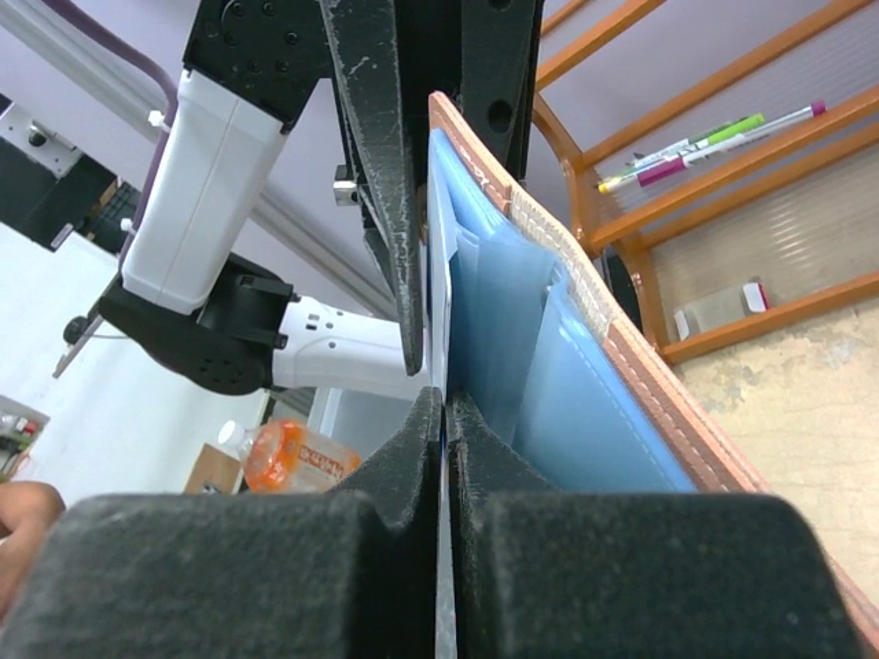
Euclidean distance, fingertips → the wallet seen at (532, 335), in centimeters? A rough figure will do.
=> 4
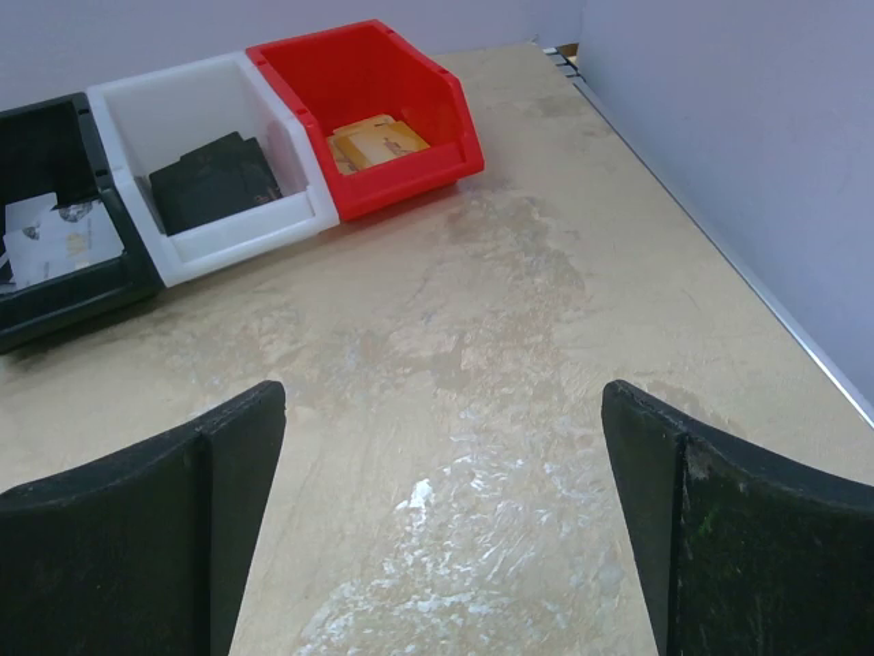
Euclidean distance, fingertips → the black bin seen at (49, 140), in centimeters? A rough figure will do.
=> 42
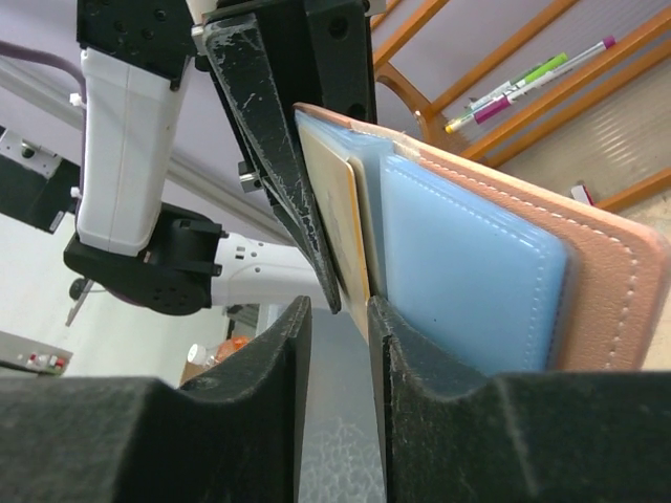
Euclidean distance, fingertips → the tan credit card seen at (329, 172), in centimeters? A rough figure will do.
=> 5
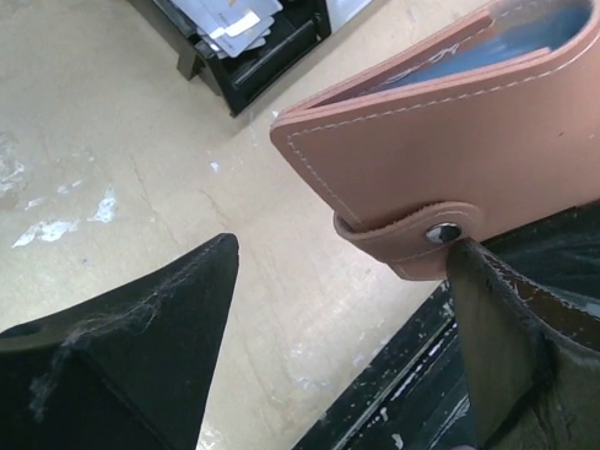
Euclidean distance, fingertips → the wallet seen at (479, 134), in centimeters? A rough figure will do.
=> 7
